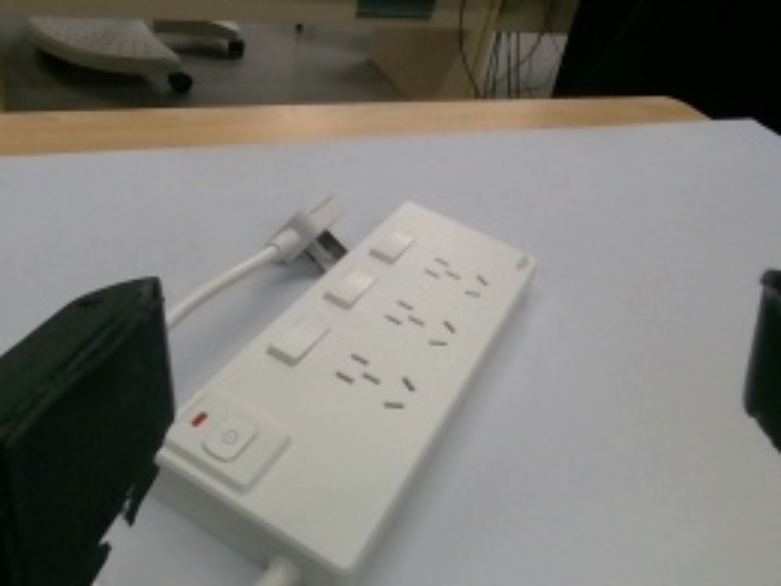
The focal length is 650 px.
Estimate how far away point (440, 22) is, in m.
1.698
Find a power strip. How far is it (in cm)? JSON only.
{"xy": [304, 437], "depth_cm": 24.1}
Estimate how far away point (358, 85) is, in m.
2.133
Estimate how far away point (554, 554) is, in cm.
25.0
